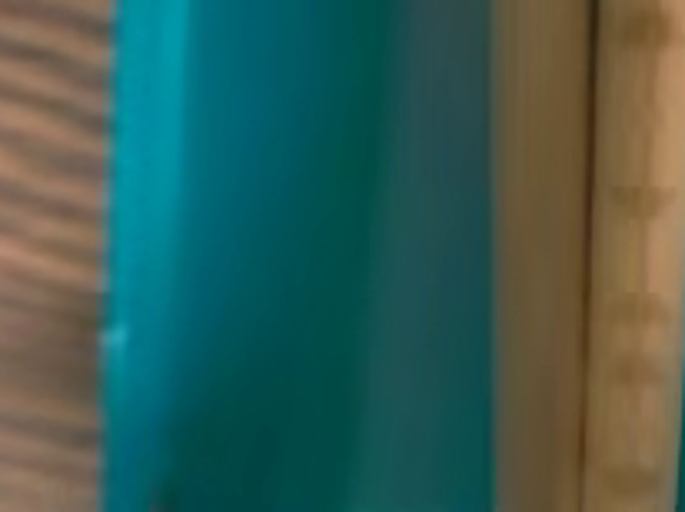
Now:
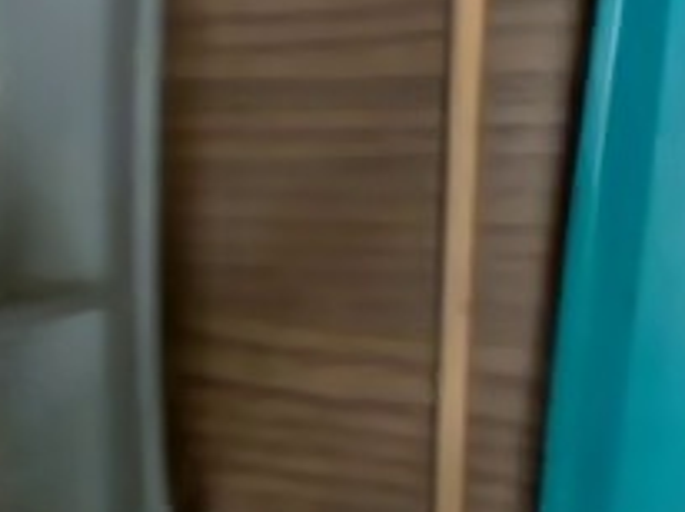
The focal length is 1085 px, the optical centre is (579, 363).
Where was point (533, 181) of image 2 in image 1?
out of view
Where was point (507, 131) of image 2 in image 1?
out of view
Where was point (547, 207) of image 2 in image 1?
out of view
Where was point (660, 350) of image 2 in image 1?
out of view
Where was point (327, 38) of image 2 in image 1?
out of view
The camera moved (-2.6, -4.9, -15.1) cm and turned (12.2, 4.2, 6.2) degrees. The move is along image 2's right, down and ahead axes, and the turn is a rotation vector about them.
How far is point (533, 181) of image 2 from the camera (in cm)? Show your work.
Match in image 1: out of view, so can't triangulate
Estimated depth ≈ 22.5 cm
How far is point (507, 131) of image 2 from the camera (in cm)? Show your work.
Match in image 1: out of view, so can't triangulate
Estimated depth ≈ 22.3 cm
